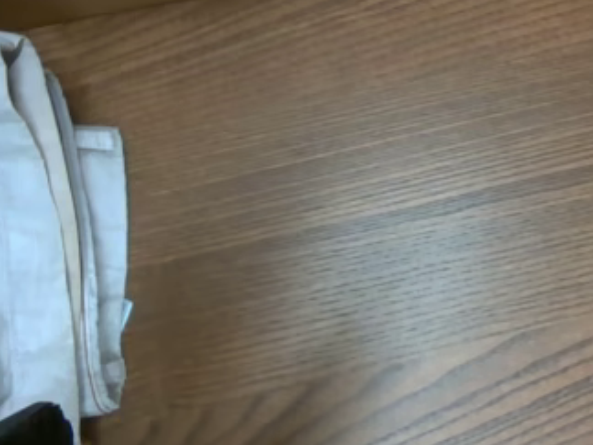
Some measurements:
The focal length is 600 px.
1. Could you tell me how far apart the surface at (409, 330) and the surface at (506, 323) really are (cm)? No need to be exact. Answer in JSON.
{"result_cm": 6}
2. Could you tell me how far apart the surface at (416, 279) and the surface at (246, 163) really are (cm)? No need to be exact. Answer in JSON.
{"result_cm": 13}
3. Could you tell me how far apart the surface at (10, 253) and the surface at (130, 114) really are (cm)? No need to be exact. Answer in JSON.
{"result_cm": 12}
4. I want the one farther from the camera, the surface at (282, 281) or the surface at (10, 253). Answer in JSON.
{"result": "surface at (282, 281)"}
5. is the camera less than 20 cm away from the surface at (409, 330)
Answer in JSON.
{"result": false}
